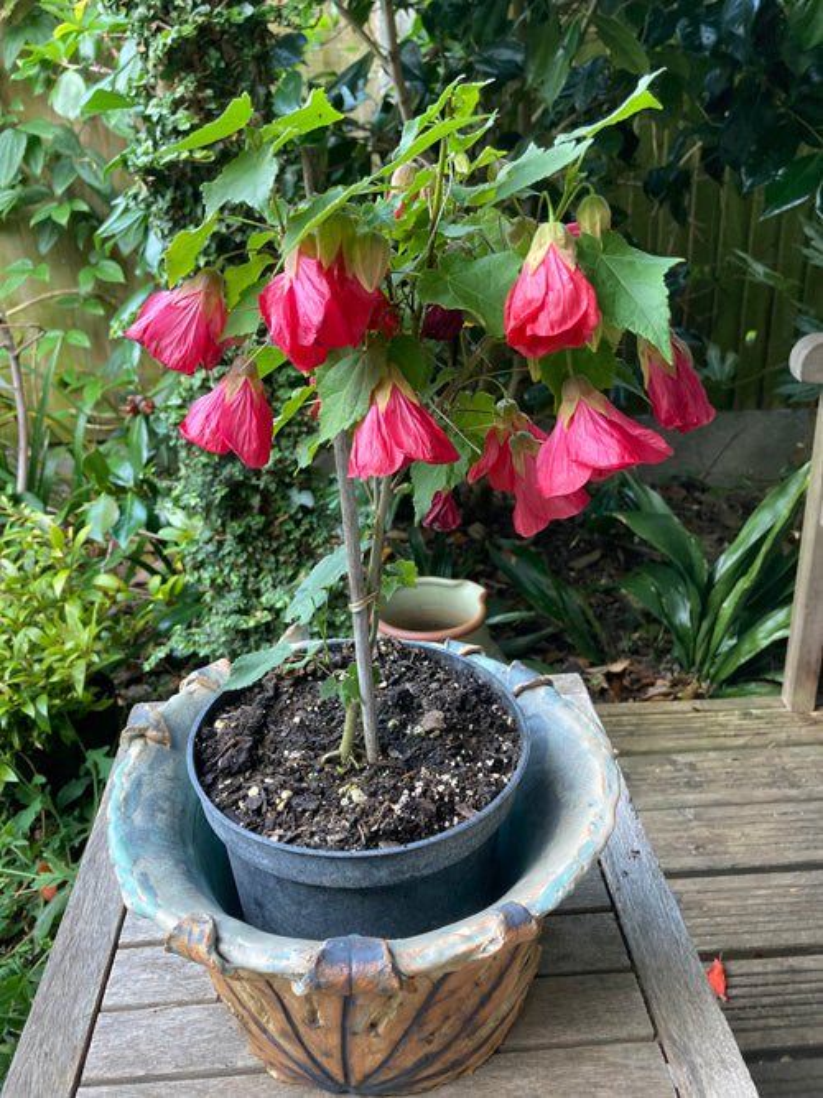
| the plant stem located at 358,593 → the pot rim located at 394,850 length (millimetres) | 147 |
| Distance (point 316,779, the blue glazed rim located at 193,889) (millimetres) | 95 |
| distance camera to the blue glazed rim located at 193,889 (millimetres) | 713 |
